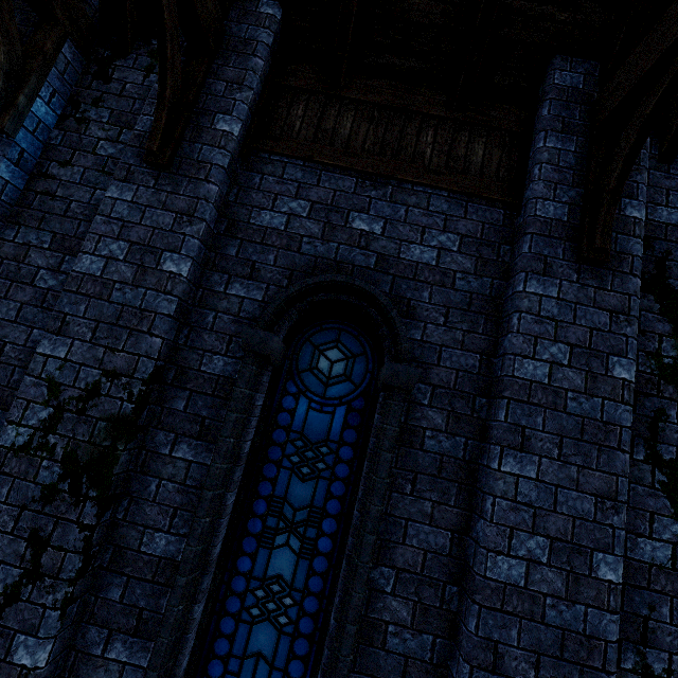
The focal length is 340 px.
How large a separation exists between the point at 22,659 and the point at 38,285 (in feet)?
9.64

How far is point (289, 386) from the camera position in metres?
3.46

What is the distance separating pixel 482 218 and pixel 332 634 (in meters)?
3.81

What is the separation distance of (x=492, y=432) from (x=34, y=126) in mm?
5246

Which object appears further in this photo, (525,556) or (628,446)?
(628,446)

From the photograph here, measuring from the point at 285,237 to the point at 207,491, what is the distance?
232cm

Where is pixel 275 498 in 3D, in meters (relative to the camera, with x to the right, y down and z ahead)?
(-0.60, 1.52, 3.23)

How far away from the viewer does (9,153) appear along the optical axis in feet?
10.7

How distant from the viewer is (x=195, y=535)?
2512mm

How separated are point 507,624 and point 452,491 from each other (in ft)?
2.93

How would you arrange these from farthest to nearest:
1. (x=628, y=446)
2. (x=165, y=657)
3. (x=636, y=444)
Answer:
(x=636, y=444), (x=628, y=446), (x=165, y=657)

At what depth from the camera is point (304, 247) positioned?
3.30 metres

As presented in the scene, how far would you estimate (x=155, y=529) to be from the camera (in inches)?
109

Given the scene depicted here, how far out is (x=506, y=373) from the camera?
9.12ft

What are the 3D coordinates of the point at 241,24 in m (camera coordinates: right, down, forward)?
(-1.02, -3.26, 3.52)

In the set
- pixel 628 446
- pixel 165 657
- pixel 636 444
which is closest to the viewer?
pixel 165 657

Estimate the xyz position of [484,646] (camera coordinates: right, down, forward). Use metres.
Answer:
(1.01, 2.13, 2.35)

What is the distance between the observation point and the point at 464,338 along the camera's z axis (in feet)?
10.2

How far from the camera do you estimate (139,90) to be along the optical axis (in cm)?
370

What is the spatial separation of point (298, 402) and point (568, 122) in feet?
12.4

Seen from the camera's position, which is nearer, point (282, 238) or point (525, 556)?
point (525, 556)

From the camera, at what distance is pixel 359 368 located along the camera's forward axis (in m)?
3.50
